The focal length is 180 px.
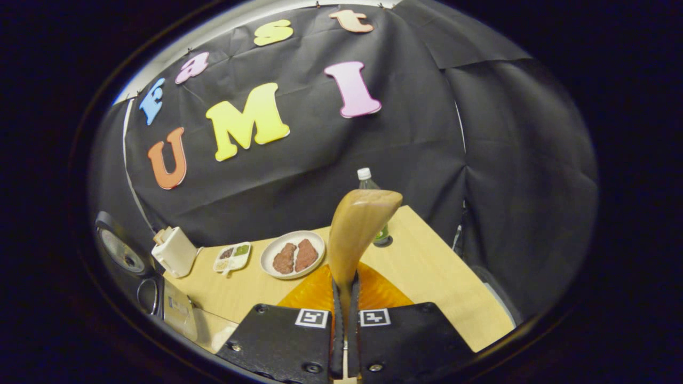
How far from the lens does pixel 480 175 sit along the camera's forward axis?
1.926 feet

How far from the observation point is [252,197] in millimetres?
624

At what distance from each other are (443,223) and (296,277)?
0.772 meters

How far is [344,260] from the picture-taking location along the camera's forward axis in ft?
0.316

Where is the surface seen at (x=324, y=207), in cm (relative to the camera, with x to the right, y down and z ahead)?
(-7.3, 5.3, 68.1)

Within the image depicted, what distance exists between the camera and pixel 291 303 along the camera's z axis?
7.6 centimetres

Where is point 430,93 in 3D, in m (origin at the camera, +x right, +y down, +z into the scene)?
(0.387, -0.515, 0.550)

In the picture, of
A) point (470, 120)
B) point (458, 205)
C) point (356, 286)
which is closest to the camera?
point (356, 286)

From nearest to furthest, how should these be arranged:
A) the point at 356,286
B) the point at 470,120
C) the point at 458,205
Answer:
the point at 356,286, the point at 470,120, the point at 458,205

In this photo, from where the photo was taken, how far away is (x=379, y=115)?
0.583 meters

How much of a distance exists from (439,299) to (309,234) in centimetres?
40.0

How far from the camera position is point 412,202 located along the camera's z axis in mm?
713

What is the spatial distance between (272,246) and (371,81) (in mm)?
771

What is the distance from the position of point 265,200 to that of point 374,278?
24.65 inches

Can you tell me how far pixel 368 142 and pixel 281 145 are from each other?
0.328 m

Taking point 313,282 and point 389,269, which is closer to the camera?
point 313,282

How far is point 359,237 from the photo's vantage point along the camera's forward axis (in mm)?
89

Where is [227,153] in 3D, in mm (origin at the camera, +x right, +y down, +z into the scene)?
(-472, -193, 561)

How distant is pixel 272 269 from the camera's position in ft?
1.282

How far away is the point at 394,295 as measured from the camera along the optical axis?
0.275 feet

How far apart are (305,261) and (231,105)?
721mm

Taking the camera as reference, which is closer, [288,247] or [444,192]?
[288,247]

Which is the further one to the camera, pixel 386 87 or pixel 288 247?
pixel 386 87
